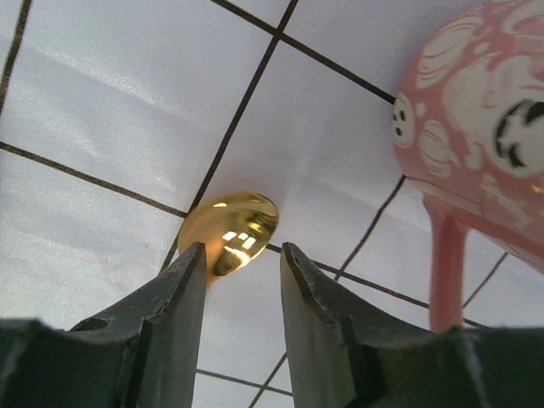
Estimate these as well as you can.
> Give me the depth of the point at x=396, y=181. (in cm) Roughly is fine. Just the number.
18
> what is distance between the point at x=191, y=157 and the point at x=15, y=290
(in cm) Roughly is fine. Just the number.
10
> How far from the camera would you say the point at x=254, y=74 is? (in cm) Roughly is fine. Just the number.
15
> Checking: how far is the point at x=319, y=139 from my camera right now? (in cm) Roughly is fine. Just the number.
16
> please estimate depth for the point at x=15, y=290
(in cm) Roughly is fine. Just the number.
16
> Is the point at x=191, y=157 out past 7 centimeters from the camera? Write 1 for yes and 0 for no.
1
